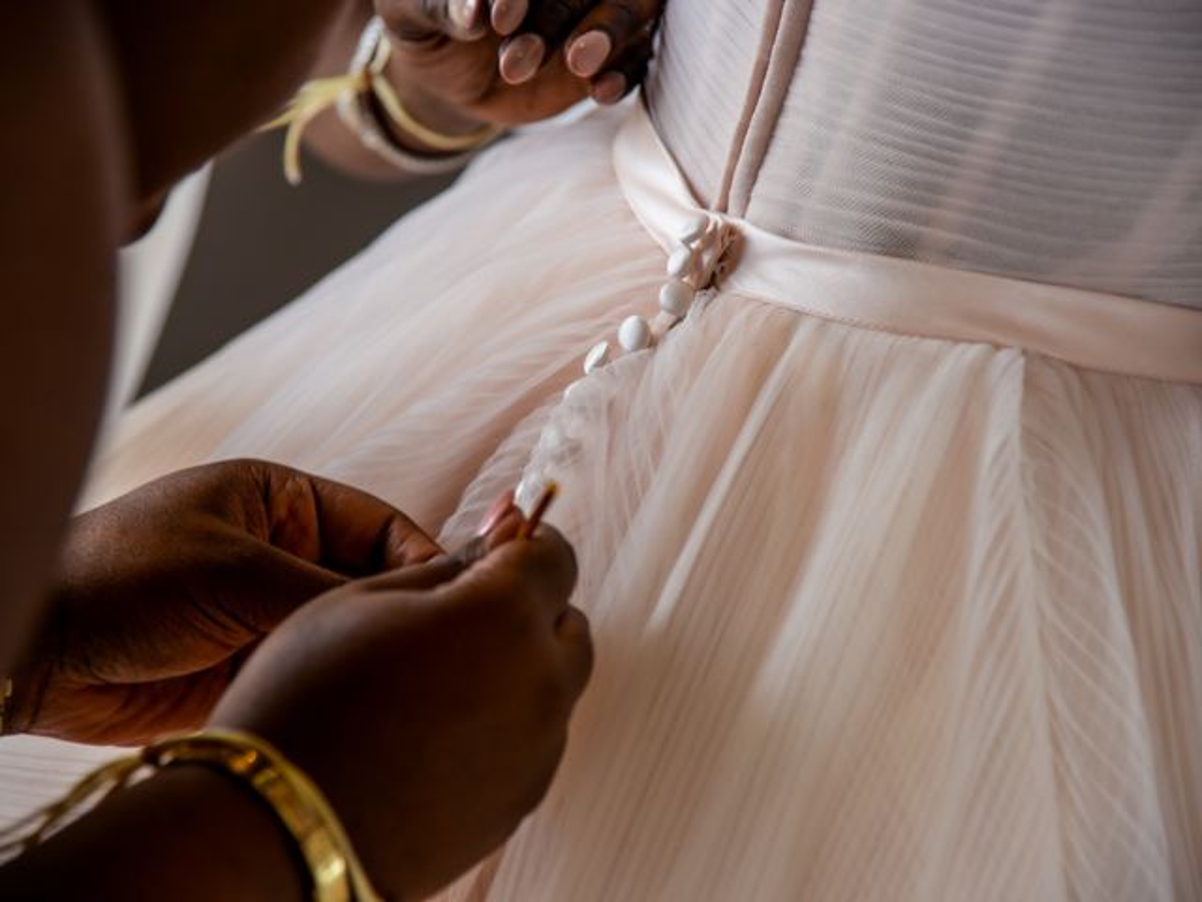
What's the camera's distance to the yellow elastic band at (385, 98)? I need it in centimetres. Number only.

80.6

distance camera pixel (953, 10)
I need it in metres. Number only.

0.578

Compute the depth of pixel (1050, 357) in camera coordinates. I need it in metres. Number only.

0.591

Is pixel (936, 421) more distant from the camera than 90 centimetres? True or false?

False.

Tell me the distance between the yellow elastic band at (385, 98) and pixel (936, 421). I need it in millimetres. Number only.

294

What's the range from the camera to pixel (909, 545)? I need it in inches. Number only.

22.6

